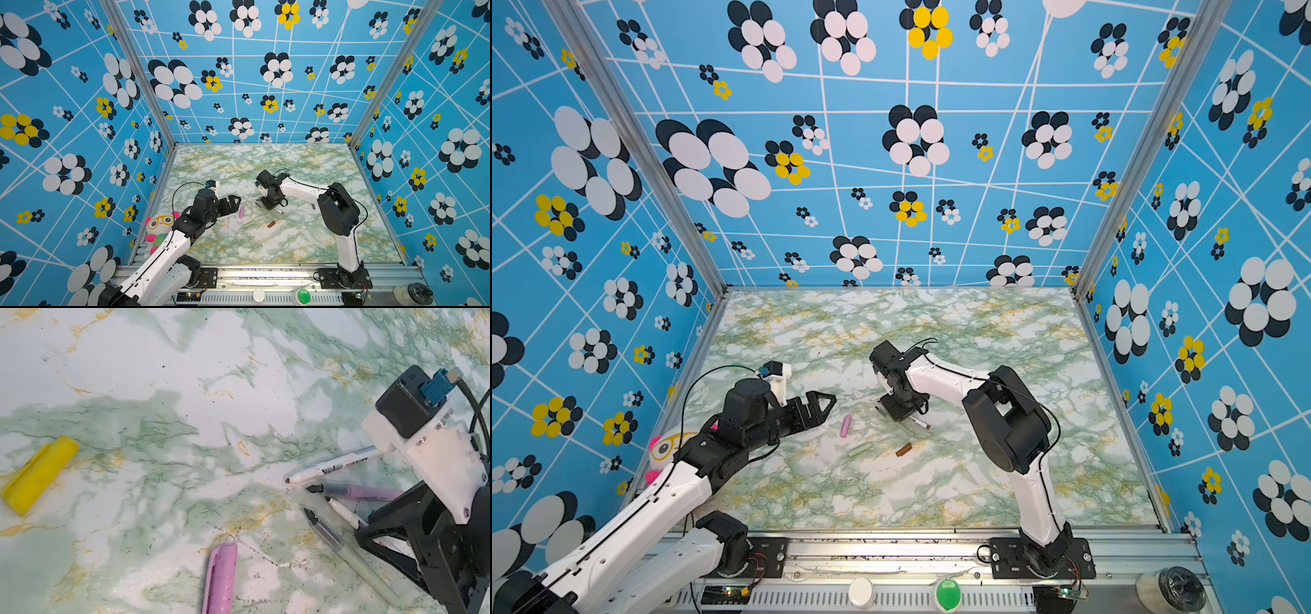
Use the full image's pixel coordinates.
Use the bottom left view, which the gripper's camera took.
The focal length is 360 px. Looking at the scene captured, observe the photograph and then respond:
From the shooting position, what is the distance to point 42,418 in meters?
0.214

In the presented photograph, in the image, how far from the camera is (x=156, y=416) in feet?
0.795

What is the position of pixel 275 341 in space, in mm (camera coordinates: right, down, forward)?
(28, -95, 306)

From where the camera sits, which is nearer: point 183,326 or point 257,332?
point 183,326

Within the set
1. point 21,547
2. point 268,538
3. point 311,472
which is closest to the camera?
point 21,547

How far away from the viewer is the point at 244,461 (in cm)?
26.4

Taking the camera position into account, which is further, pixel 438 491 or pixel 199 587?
pixel 199 587

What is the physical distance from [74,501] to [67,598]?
0.154ft

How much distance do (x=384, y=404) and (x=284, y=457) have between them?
96 mm

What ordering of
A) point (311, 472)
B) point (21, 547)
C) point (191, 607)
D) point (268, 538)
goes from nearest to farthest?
point (21, 547) → point (191, 607) → point (268, 538) → point (311, 472)

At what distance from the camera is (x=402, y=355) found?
0.397 m

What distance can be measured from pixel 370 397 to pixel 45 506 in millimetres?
286

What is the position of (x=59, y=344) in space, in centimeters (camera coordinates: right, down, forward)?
(-10.3, -6.2, 22.6)

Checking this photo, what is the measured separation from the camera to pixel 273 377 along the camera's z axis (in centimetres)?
29.5

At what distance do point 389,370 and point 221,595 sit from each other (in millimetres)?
291

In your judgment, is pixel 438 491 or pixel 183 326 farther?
pixel 183 326

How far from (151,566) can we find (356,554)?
159 millimetres

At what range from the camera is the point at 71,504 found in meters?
0.209

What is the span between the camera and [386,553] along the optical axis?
26.6 cm

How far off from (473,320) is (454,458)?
440mm

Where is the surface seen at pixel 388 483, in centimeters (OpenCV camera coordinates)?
(14.3, 2.1, 33.3)

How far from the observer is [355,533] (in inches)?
11.40

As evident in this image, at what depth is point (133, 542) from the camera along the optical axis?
217mm
